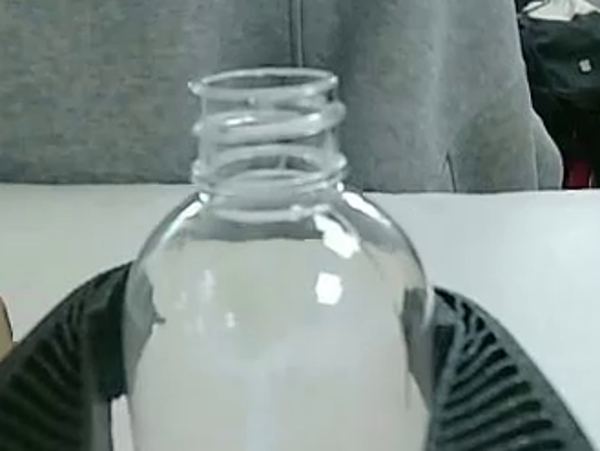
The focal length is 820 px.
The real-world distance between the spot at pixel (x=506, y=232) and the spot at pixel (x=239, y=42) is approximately 0.20 metres.
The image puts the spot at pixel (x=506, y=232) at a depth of 0.49 metres.
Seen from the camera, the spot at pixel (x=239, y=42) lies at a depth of 0.50 metres.
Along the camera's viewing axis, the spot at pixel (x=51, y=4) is 0.47 metres out.
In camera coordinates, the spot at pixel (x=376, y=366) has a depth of 0.12 metres.
